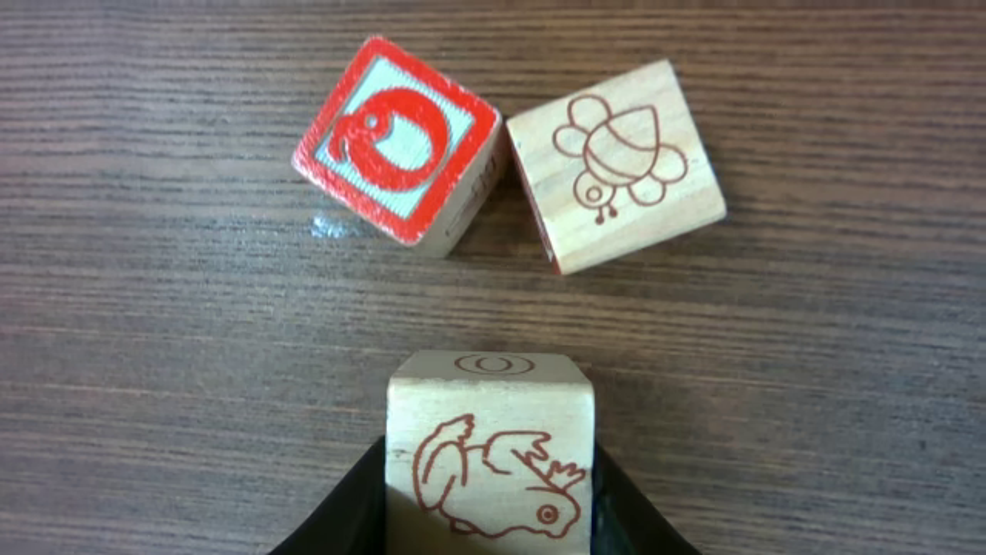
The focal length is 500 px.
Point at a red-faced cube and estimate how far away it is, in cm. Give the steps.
Location: (402, 148)
Opposite edges: (363, 216), (449, 81)
Apparent span = sqrt((449 - 363)^2 + (216 - 81)^2) = 160 px
True span ≈ 2.9 cm
Depth = focal length * true span / apparent span = 500 * 2.9 / 160 = 9.1 cm
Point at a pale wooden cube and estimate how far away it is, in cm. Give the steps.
Location: (490, 410)
Opposite edges: (387, 453), (592, 453)
Apparent span = 592 - 387 = 205 px
True span ≈ 3.0 cm
Depth = focal length * true span / apparent span = 500 * 3.0 / 205 = 7.3 cm
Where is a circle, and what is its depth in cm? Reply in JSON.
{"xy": [546, 511], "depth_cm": 7.3}
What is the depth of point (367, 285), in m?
0.122
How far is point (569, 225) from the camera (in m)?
0.087
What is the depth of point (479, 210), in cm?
11.9
